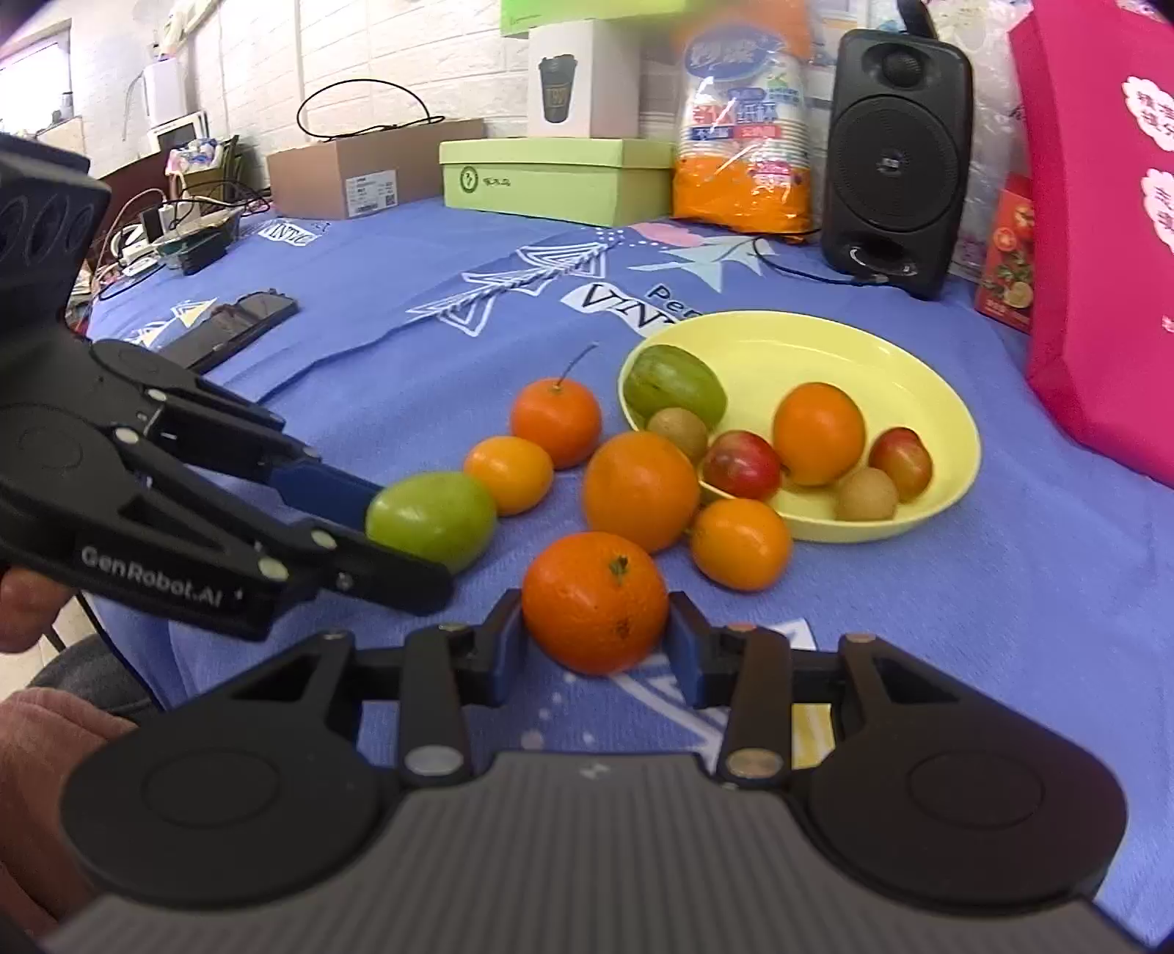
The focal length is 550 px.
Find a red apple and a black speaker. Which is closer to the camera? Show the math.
Red apple: at (739, 465), depth ≈ 20.1 cm
Black speaker: at (902, 100), depth ≈ 31.3 cm
Compare the depths: 20.1 < 31.3
Answer: red apple
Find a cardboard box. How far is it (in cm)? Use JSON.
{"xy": [365, 173], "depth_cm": 63.6}
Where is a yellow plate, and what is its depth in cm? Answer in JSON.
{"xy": [760, 352], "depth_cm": 31.4}
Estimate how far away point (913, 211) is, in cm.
35.7
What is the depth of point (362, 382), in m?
0.297
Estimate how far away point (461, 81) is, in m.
0.725
